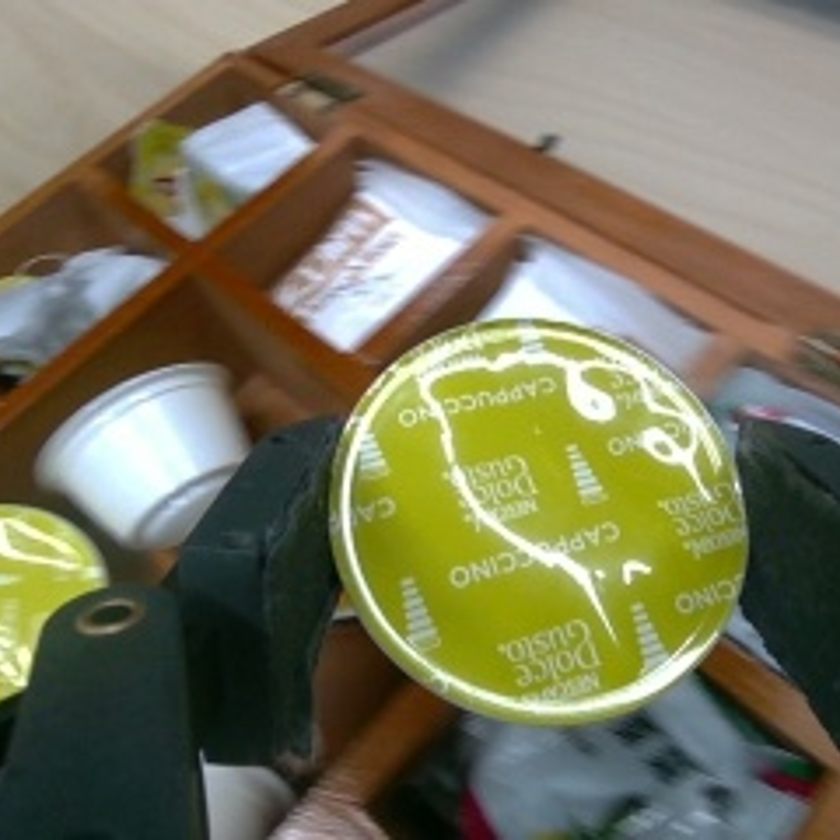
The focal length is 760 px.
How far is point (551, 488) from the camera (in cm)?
8.5
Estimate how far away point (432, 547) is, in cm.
8.2
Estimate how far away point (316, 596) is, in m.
0.08
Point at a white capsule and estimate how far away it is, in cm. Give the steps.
Position in the image: (152, 463)
Edge pixels: (92, 520), (210, 364)
Size in pixels = sqrt((210 - 92)**2 + (520 - 364)**2) = 196 px
Actual size ~ 4.8 cm
Distance = focal length * actual size / size in pixels = 760 * 4.8 / 196 = 18.6 cm
